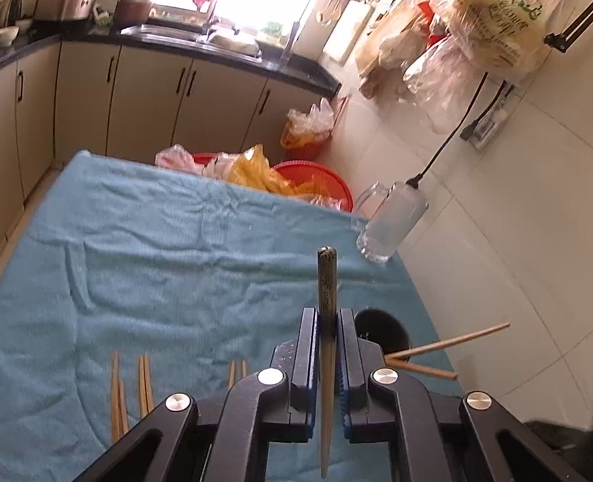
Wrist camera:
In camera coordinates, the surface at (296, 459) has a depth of 26.7 centimetres.
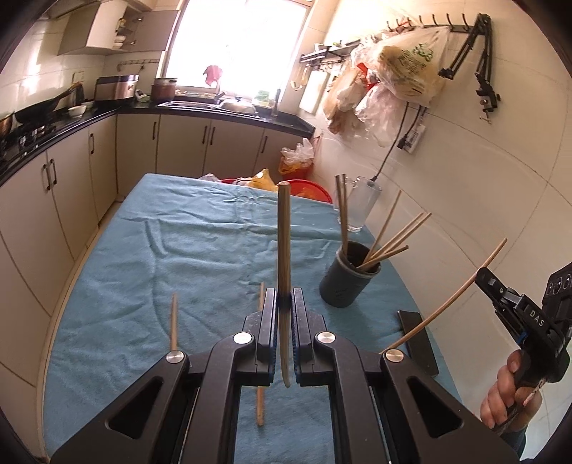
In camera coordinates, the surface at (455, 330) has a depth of 42.0 centimetres.
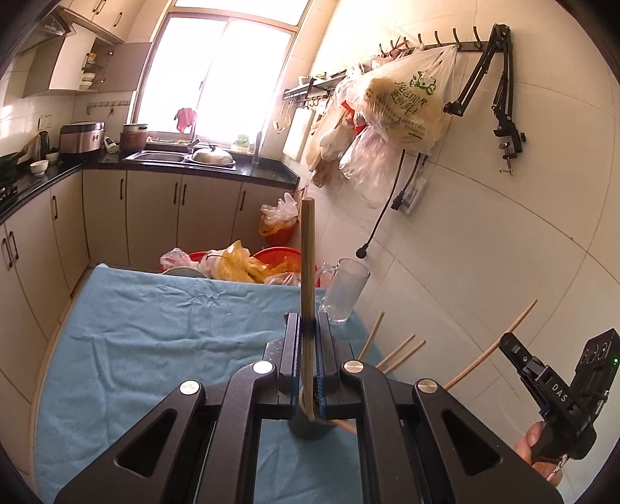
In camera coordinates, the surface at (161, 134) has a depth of 145.1 centimetres.
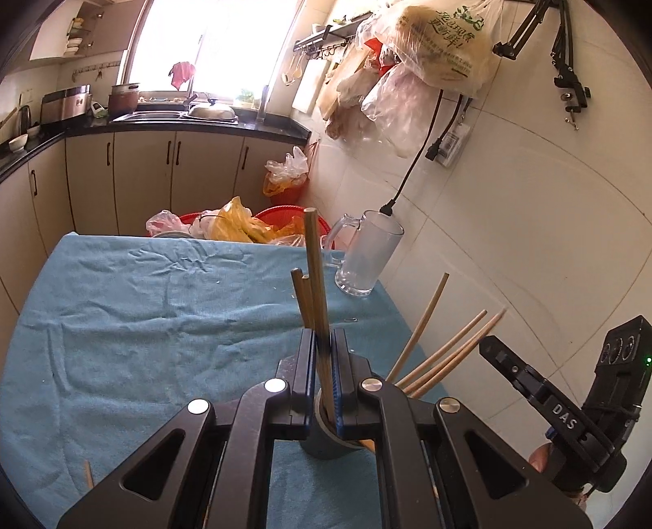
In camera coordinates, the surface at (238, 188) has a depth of 128.7 centimetres.
